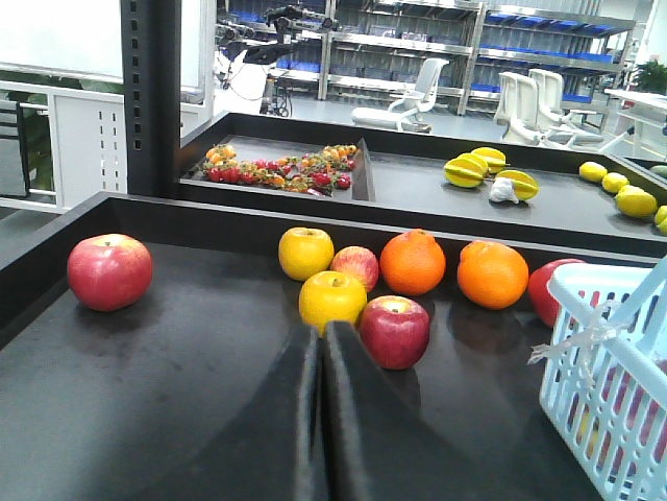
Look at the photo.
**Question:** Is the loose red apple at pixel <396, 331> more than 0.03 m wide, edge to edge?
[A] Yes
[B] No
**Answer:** [A]

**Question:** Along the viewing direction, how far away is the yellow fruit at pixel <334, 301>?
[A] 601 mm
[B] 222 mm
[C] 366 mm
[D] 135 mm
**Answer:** [A]

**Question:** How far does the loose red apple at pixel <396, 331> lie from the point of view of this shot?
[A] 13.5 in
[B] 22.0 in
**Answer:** [B]

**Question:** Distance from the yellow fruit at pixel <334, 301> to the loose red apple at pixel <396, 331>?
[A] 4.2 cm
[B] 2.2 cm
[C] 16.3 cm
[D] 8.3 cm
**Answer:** [D]

